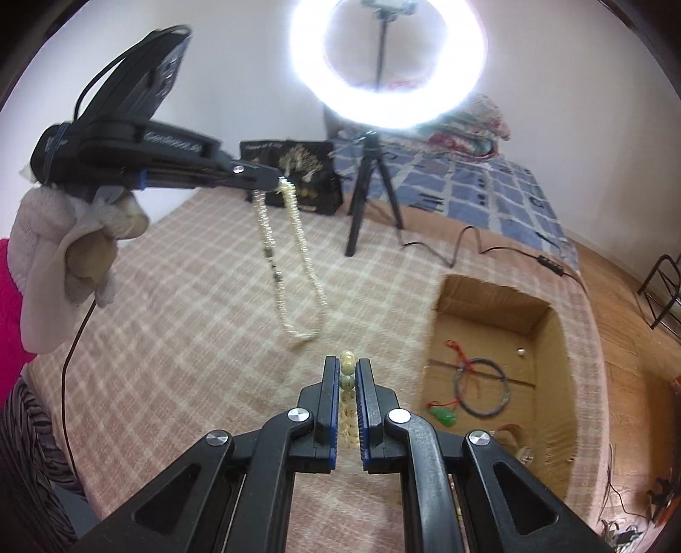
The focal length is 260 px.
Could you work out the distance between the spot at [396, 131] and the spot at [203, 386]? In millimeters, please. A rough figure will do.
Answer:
1122
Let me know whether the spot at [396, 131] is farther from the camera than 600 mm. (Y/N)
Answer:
Y
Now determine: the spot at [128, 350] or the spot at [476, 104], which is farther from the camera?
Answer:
spot at [476, 104]
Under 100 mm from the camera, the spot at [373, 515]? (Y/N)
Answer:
N
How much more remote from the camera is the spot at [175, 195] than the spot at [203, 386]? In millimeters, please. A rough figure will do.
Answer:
291
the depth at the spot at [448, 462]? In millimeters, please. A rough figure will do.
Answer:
60
